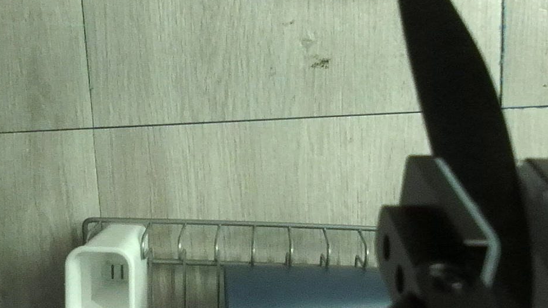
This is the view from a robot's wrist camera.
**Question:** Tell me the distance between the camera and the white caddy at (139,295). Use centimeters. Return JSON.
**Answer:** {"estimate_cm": 42.6}

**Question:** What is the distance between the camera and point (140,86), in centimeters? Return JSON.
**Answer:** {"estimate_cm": 48.1}

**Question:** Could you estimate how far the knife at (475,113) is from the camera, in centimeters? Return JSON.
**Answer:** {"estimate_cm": 16.2}

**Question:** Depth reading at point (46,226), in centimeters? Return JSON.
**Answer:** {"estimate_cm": 49.1}

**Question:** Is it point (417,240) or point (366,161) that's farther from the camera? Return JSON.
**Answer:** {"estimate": "point (366,161)"}

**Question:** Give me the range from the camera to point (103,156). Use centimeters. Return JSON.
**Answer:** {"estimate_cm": 48.6}

